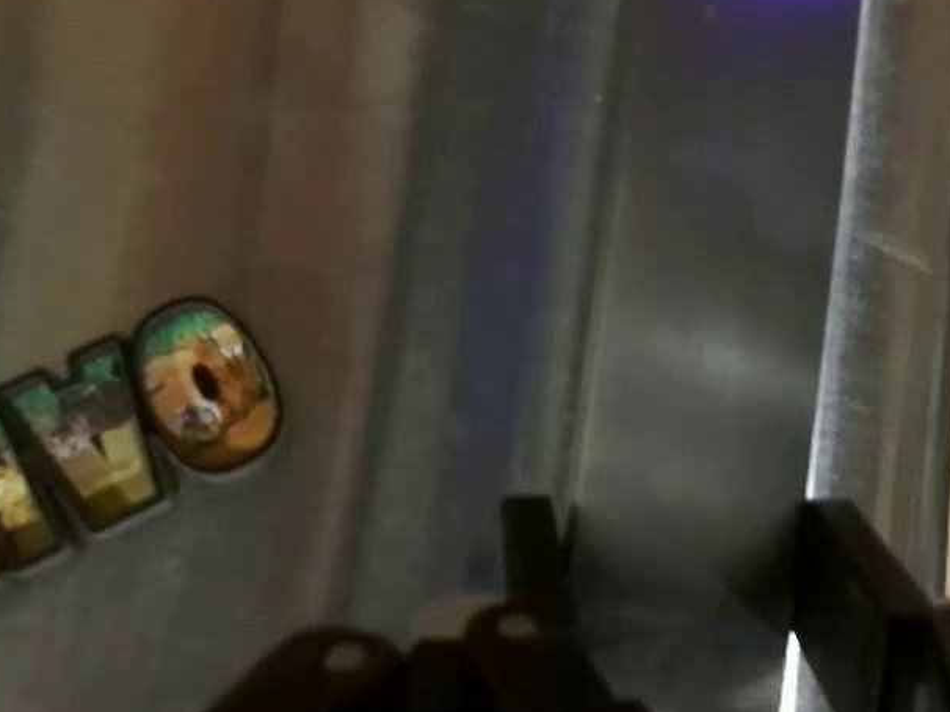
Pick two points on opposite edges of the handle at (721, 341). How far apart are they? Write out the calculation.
Real span ≈ 3.7 cm
Edges: (584, 326), (822, 352)
Span in pixels = √((822 − 584)² + (352 − 326)²) = 239 px
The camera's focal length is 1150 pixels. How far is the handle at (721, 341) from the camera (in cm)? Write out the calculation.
Depth = focal length × real span ÷ span in pixels = 1150 × 3.7 ÷ 239 = 17.8 cm
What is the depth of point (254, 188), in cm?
22.4
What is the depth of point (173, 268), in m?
0.219
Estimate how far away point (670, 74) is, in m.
0.185
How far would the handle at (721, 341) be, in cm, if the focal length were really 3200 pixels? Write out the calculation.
Depth = focal length × real span ÷ span in pixels = 3200 × 3.7 ÷ 239 = 49.5 cm
